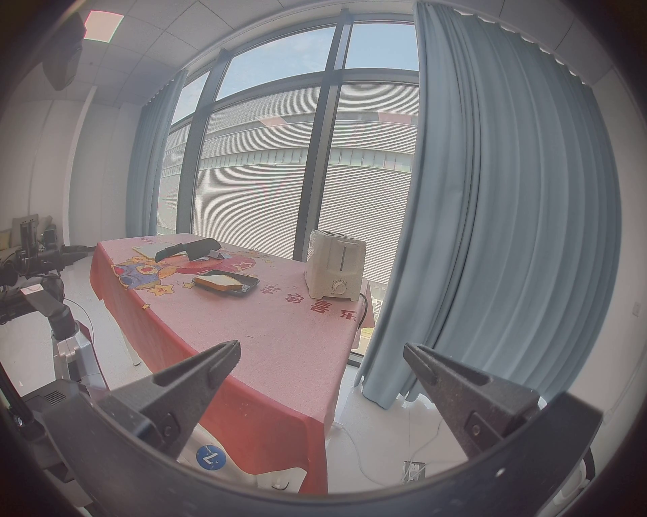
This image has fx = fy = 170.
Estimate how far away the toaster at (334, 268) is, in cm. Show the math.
Actual size ~ 15.9 cm
Endpoints: (330, 297), (339, 233)
Size in the image = sqrt((339 - 330)**2 + (297 - 233)**2) = 65 px
Distance from the camera = focal length * actual size / size in the image = 170 * 15.9 / 65 = 41.6 cm
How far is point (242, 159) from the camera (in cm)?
121.4
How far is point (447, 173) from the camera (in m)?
0.580
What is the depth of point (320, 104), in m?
0.860
